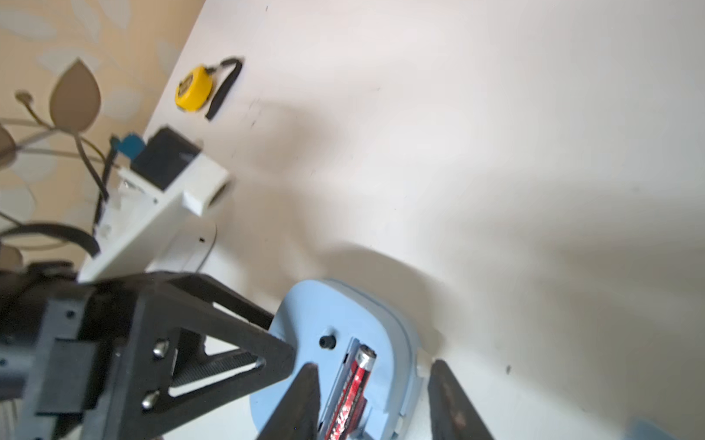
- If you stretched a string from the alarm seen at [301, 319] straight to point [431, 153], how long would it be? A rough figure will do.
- 13 cm
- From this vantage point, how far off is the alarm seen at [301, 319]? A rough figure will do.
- 17 cm
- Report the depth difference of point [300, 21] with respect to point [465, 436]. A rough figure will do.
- 28 cm
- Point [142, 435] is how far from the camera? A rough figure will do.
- 13 cm
